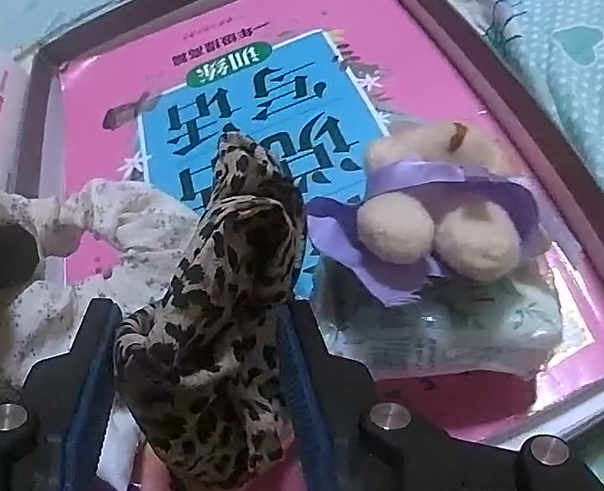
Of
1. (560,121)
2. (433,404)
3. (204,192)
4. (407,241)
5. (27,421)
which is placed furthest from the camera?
(204,192)

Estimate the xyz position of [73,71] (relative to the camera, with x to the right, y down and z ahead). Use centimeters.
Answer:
(-14.4, -10.9, 30.5)

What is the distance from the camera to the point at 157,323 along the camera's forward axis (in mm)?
118

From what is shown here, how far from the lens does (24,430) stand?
71mm

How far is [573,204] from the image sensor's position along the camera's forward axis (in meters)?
0.182

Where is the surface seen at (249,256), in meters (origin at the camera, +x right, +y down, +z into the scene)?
(-0.012, 0.003, 0.127)

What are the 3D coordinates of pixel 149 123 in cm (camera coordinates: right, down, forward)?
(-8.1, -6.5, 27.4)

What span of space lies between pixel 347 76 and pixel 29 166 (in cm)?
17.2

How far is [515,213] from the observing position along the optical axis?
0.129 m

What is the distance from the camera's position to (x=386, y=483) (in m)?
0.075

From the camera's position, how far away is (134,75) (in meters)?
0.297

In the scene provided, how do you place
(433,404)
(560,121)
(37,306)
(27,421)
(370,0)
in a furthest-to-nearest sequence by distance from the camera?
(370,0), (560,121), (433,404), (37,306), (27,421)

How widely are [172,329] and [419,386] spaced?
0.093 meters

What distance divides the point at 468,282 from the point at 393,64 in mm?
150

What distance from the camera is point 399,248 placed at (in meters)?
0.126

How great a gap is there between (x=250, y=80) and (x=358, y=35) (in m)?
0.064

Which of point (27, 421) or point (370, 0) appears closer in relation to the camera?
point (27, 421)

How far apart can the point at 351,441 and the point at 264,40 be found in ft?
0.831

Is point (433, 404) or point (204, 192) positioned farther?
point (204, 192)

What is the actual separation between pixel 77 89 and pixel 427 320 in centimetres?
26.3

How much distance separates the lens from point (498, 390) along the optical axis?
6.55 inches

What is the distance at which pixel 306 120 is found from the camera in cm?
24.7

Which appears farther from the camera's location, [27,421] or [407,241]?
[407,241]
